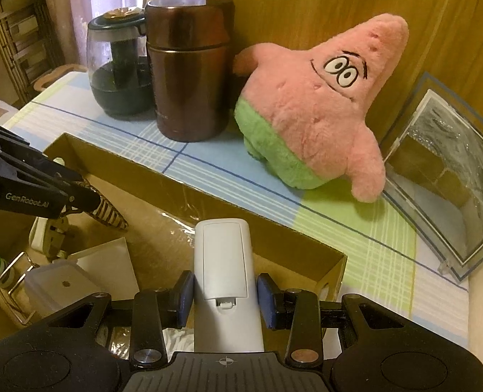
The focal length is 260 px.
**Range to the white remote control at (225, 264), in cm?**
14.0

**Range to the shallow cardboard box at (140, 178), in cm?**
26.2

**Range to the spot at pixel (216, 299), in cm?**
12.6

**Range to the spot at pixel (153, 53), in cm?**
28.2

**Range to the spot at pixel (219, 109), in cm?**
35.0

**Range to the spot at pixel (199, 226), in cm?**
16.0

